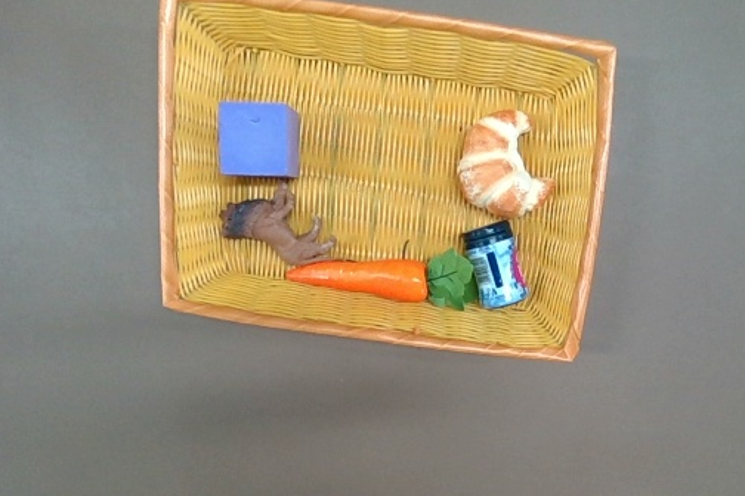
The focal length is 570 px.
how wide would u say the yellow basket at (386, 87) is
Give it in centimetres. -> Maybe 39.2 centimetres.
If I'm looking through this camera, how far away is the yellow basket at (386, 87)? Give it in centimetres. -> I'd say 55.1 centimetres.
